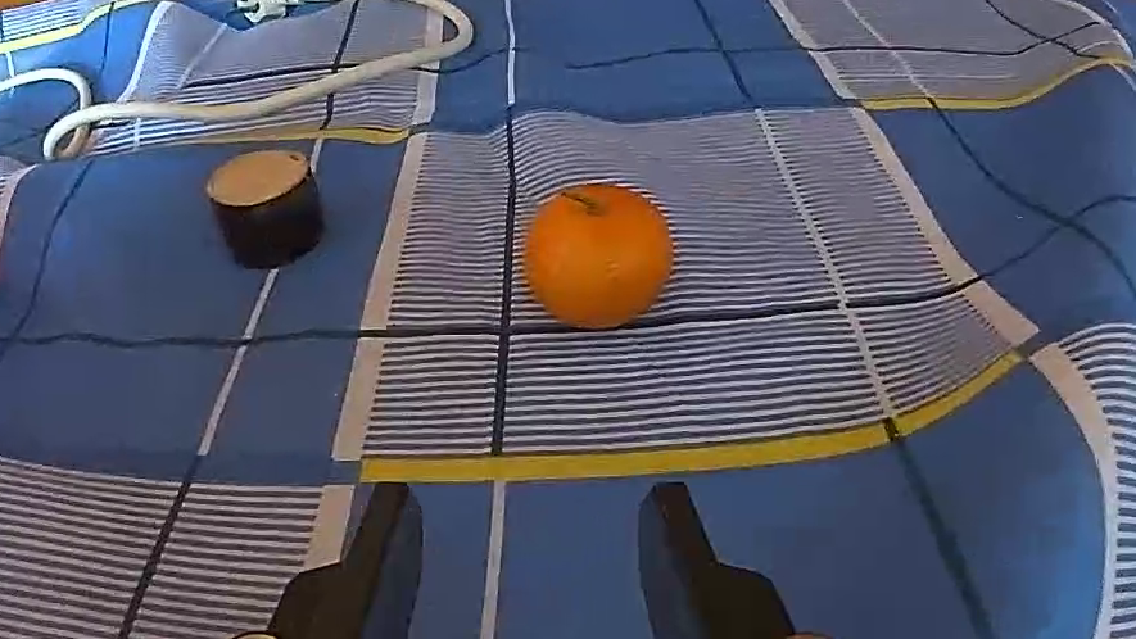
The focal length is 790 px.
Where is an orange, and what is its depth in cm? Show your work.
Pixel: (598, 250)
Edges: (524, 255), (671, 255)
Span in pixels = 671 − 524 = 147 px
True span ≈ 3.8 cm
Depth = focal length × true span ÷ span in pixels = 790 × 3.8 ÷ 147 = 20.4 cm
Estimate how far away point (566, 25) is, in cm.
35.3
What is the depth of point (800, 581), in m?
0.148
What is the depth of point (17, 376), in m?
0.216
